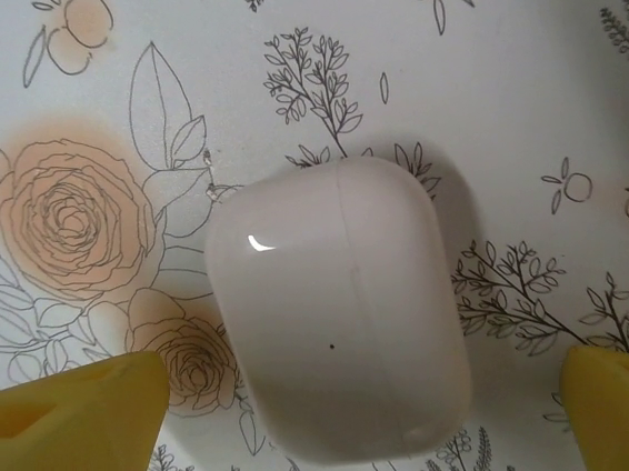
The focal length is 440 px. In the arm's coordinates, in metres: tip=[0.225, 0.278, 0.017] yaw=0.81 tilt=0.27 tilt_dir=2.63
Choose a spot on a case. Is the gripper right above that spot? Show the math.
Case: at (335, 317)
Going straight down, the gripper lands at: (364, 369)
Error right in the image ≈ -0.004 m
Error up in the image ≈ 0.019 m
Image right, in the arm's axes = (cos(yaw), sin(yaw)) = (cos(0.81), sin(0.81)) = (0.689, 0.724)
Image up, in the arm's axes = (-sin(yaw), cos(yaw)) = (-0.724, 0.689)
Move = error right · image right + error up · image up = -0.004 · (0.689, 0.724) + 0.019 · (-0.724, 0.689) = (-0.017, 0.010) m
Target = tip + move = (0.225, 0.278) + (-0.017, 0.010) = (0.208, 0.288) m
Length of the move = √((-0.017)² + 0.010²) = 0.01972 m
Lined up (within 0.02 m)? 0.01972 < 0.02, so yes
